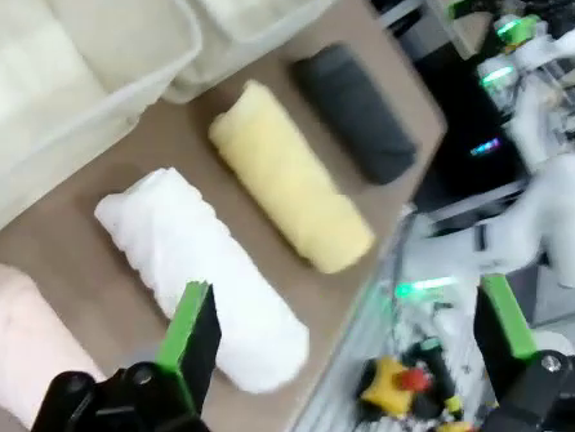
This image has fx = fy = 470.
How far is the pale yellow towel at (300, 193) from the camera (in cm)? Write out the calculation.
True size ≈ 20.4 cm
Opposite edges: (233, 107), (353, 262)
Size in pixels = √((353 - 233)² + (262 - 107)²) = 196 px
Depth = focal length × true size / size in pixels = 470 × 20.4 / 196 = 48.9 cm
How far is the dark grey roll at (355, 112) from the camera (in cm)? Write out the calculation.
True size ≈ 19.8 cm
Opposite edges: (315, 56), (400, 174)
Size in pixels = √((400 - 315)² + (174 - 56)²) = 145 px
Depth = focal length × true size / size in pixels = 470 × 19.8 / 145 = 64.2 cm
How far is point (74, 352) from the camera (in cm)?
24.7
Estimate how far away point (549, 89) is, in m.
2.442
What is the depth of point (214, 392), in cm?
37.3
